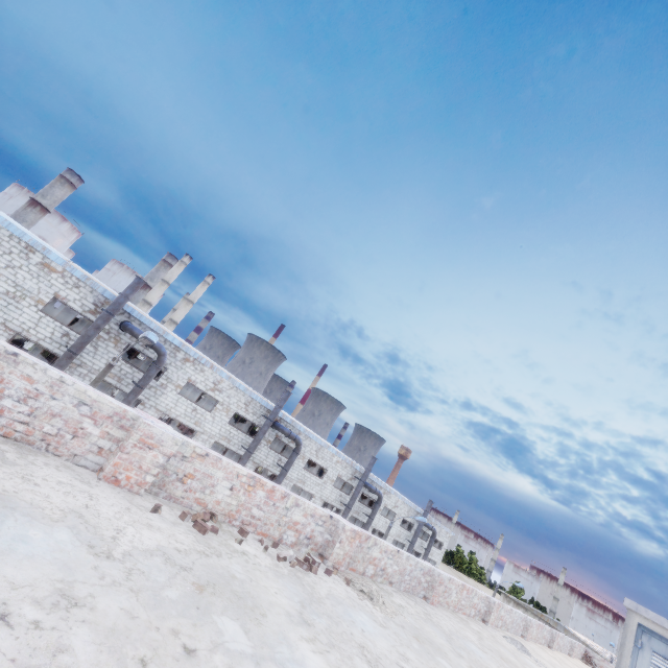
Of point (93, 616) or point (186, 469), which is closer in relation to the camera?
point (93, 616)

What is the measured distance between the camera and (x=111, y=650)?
6.57 ft

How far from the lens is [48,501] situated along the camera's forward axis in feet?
9.90

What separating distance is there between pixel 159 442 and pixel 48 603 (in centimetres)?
242

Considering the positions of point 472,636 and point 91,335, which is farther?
point 91,335

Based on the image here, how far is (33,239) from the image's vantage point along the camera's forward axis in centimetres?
1780

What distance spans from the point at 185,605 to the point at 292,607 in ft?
5.49

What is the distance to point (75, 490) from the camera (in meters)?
3.49

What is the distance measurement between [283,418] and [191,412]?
24.8 ft

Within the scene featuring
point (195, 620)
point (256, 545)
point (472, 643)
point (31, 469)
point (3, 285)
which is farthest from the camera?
point (3, 285)

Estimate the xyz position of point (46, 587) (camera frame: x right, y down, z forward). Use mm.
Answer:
(-1850, 1628, 2148)

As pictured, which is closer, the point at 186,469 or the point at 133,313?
the point at 186,469

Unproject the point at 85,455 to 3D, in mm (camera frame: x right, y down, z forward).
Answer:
(-3034, 1482, 4070)

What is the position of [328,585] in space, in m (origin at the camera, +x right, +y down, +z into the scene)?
(-0.09, 4.11, 5.47)

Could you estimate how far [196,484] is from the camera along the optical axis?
495cm

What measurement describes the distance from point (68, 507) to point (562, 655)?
23969 millimetres

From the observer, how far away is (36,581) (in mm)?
2139

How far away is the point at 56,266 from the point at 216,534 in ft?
68.1

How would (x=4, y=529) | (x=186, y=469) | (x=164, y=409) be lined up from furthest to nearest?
(x=164, y=409) > (x=186, y=469) > (x=4, y=529)

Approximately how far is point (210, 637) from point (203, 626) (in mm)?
107

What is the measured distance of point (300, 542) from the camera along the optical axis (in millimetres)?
6242

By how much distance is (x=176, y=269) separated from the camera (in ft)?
258

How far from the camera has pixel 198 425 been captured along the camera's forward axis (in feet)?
79.6
